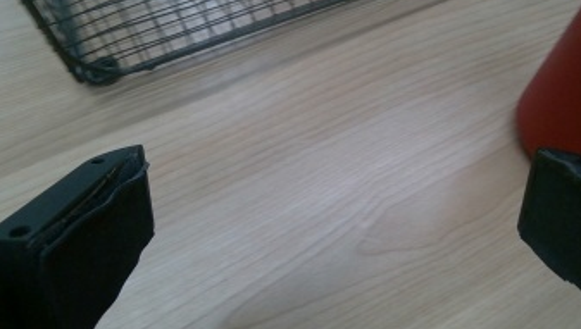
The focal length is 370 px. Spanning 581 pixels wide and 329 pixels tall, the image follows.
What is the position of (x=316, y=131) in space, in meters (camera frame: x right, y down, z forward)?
(0.013, -0.017, 0.189)

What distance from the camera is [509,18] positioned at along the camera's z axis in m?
0.236

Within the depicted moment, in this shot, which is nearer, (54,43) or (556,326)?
(556,326)

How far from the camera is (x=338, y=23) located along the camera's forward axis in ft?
0.767

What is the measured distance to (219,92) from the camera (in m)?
0.204

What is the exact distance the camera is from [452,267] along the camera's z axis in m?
0.152

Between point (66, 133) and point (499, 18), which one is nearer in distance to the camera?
point (66, 133)

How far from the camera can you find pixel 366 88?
205 mm

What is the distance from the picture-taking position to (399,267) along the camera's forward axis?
0.153m

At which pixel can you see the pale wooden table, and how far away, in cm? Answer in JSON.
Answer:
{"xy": [293, 186], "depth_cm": 17.3}

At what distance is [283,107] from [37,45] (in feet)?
0.523

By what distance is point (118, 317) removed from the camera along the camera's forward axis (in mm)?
144

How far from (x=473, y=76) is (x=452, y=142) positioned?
0.167ft

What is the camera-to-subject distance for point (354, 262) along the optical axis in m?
0.154

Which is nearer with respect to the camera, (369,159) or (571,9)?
(369,159)

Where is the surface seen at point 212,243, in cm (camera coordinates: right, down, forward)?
(-3.3, 3.3, 15.9)

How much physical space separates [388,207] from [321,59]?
9.8 cm

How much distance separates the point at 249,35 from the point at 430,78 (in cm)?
11.1
